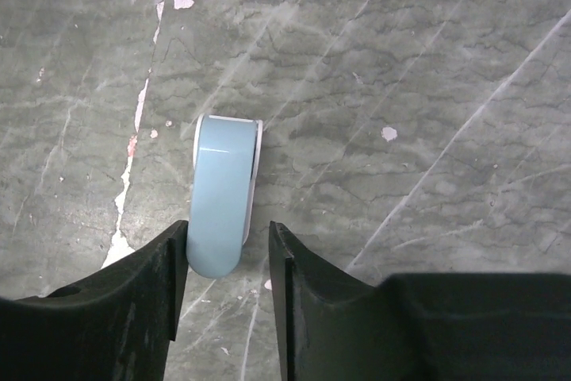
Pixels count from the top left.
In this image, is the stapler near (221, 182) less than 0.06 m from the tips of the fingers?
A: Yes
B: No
A
